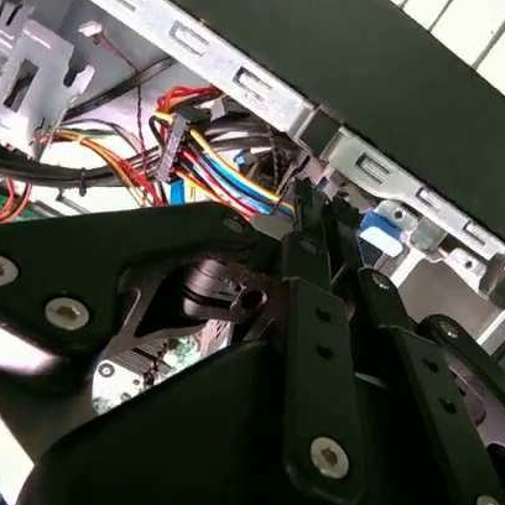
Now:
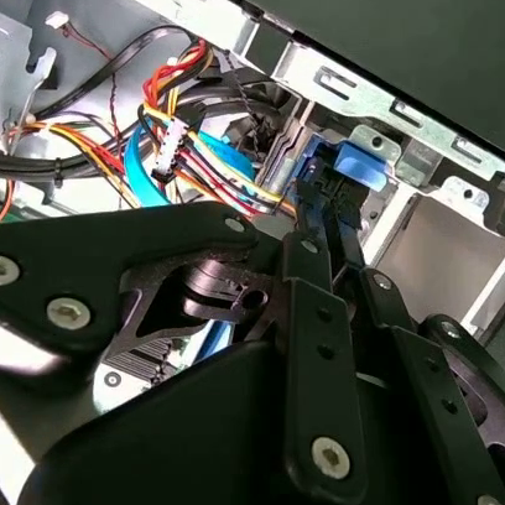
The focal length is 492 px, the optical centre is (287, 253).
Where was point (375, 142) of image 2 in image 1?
[397, 215]
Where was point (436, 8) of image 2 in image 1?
[467, 119]
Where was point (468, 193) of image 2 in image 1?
[468, 264]
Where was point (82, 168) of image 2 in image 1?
[106, 180]
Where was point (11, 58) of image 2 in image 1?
[50, 71]
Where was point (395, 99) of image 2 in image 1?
[421, 187]
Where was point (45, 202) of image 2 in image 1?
[58, 198]
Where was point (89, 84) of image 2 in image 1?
[114, 92]
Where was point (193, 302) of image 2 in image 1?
moved
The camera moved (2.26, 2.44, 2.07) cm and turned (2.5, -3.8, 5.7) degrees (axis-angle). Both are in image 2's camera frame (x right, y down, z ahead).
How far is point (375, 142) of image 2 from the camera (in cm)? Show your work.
Match in image 1: (397, 215)
Lens distortion: small
Corrected for the turn = (397, 215) rotated by (-2.5, 3.8, -5.7) degrees = (428, 224)
Parallax in y = 224 - 142 = 82 px
Pixels from centre = 224 - 253 = -29 px
Depth = (focal length * move down - pixels from centre * move ahead) / parallax = (492 * 2.44 - (-29) * 2.07) / 82 = (1200.48 - (-60.03)) / 82 = 1260.51 / 82 = 15.4 cm
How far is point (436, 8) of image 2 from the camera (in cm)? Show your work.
Match in image 1: (467, 119)
Lens distortion: small
Corrected for the turn = (467, 119) rotated by (-2.5, 3.8, -5.7) degrees = (489, 120)
Parallax in y = 120 - 8 = 112 px
Pixels from centre = 120 - 253 = -133 px
Depth = (focal length * move down - pixels from centre * move ahead) / parallax = (492 * 2.44 - (-133) * 2.07) / 112 = (1200.48 - (-275.31)) / 112 = 1475.79 / 112 = 13.2 cm
